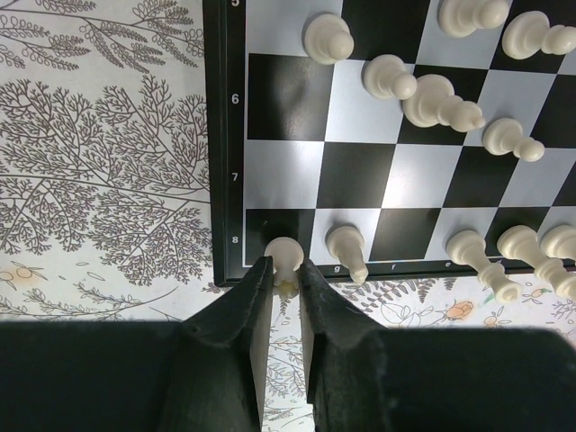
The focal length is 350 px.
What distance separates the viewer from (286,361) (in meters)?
0.24

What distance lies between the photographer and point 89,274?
181 mm

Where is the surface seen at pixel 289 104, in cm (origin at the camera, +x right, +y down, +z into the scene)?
(0.0, -4.4, 13.4)

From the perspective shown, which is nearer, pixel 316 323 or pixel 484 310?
pixel 316 323

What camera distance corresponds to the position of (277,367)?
0.24m

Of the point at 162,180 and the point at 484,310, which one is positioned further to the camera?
the point at 484,310

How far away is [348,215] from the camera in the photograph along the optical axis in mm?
165

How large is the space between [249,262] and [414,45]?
11.6 cm

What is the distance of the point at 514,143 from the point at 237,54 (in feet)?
0.38

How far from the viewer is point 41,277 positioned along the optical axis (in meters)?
0.18

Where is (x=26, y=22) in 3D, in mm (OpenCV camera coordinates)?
(-92, -69, 122)

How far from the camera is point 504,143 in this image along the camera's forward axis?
0.478 ft

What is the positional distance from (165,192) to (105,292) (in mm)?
72

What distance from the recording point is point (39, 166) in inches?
5.85

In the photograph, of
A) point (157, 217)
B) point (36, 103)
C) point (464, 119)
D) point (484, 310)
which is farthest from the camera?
point (484, 310)

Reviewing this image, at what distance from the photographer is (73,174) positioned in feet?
0.50

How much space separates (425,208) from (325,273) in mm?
59

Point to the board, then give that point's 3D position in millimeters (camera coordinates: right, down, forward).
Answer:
[226,180], at (-26, -16, 147)
